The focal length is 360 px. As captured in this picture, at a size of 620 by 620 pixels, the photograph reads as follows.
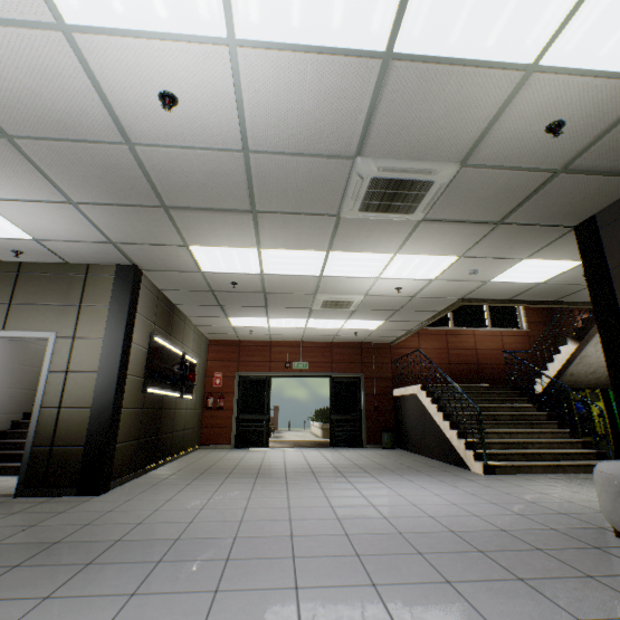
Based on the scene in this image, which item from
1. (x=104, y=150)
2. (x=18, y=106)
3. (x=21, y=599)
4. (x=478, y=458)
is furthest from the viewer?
(x=478, y=458)

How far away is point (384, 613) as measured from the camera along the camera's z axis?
203 cm

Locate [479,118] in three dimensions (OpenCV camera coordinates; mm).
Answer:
(1349, -1523, 2784)

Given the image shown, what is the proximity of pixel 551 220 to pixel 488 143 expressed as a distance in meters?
1.89

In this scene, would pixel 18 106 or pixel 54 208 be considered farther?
pixel 54 208

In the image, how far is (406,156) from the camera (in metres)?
3.22

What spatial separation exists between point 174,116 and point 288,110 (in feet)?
2.97

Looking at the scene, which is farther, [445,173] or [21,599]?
[445,173]

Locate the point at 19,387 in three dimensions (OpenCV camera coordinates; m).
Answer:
(-6.22, 1.63, 7.76)

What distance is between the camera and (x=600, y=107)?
2669 mm

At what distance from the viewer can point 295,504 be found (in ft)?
14.4

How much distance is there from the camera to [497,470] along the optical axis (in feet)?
21.2

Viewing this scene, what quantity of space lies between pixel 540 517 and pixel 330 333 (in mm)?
7247

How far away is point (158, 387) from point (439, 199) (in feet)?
19.3

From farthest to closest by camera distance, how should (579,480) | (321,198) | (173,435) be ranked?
1. (173,435)
2. (579,480)
3. (321,198)

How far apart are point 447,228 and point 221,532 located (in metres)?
4.17

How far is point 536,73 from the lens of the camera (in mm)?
2394

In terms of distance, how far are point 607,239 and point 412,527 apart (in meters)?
3.78

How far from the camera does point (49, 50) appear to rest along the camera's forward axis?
2.27m

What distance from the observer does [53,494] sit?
4775mm

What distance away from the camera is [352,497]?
4.72m

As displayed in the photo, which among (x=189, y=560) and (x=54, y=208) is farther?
(x=54, y=208)

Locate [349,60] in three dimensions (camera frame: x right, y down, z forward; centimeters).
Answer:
(26, -166, 232)
